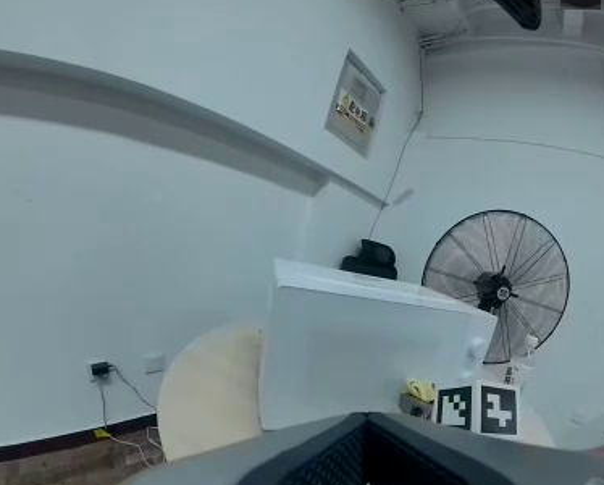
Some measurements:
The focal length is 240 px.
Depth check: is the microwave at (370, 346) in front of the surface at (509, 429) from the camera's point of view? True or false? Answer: False.
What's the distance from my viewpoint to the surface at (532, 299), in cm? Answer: Approximately 78.8 centimetres.
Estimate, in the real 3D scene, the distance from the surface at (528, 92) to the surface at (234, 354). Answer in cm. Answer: Approximately 238.8 centimetres.
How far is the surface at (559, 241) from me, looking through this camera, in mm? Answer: Approximately 1010 millimetres.
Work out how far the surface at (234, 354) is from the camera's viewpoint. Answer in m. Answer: Approximately 0.589 metres.
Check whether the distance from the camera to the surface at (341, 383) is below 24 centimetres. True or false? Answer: False.
